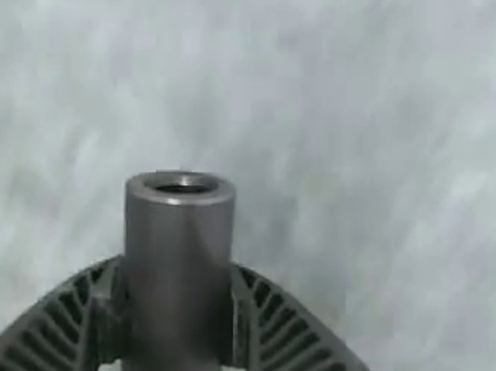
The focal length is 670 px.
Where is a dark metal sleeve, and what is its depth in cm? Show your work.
Pixel: (177, 239)
Edges: (126, 281), (230, 284)
Span in the image = √((230 - 126)² + (284 - 281)²) = 104 px
True span ≈ 1.8 cm
Distance = focal length · true span / span in the image = 670 · 1.8 / 104 = 11.6 cm
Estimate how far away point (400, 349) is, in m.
0.189
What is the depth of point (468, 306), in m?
0.199
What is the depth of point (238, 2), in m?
0.212
